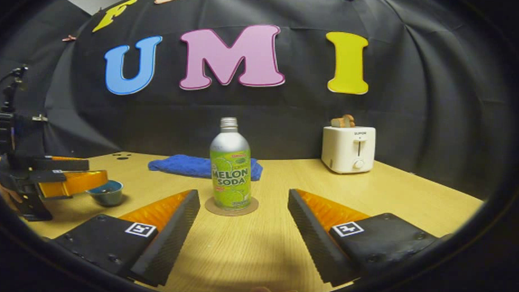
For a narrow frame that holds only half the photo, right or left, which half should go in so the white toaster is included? right
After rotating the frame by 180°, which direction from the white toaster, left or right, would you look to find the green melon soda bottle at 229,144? right
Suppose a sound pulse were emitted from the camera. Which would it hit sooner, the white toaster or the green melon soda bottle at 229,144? the green melon soda bottle
